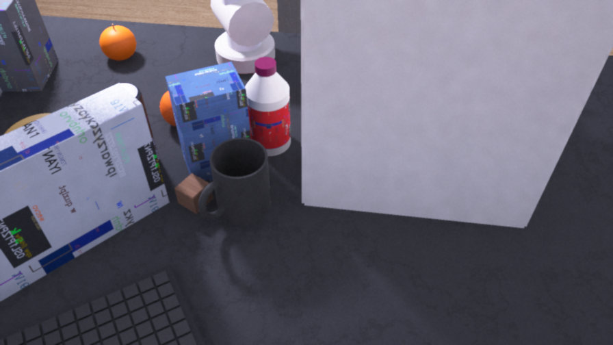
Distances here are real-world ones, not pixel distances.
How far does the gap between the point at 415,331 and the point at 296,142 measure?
0.355m

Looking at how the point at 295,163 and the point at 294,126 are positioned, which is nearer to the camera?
the point at 295,163

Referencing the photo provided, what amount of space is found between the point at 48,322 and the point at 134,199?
181 millimetres

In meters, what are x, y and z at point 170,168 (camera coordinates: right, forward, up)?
(-0.207, 0.824, 0.007)

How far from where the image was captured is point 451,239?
733 millimetres

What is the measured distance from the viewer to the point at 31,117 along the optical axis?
0.831 metres

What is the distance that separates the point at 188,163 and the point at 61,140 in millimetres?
202

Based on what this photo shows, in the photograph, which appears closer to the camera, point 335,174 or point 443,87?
point 443,87

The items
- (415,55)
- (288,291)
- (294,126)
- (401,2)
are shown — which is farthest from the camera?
(294,126)

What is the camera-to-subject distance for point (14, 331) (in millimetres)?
624

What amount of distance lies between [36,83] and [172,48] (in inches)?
9.84

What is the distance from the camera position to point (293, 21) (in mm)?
2397

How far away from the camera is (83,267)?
2.299 feet

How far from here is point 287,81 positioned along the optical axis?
0.974 metres

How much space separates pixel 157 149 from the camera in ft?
2.795

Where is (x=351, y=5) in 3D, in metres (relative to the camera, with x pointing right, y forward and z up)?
(0.045, 0.540, 0.167)

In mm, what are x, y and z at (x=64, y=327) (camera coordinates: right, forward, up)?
(-279, 625, -179)

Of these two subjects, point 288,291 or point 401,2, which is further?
point 288,291

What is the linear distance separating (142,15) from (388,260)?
2.362m

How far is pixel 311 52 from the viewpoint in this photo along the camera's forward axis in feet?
1.925

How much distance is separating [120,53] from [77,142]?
0.421 m

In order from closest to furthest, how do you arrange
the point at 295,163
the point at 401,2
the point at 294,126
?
the point at 401,2 → the point at 295,163 → the point at 294,126

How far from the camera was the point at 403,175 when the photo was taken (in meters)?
0.704
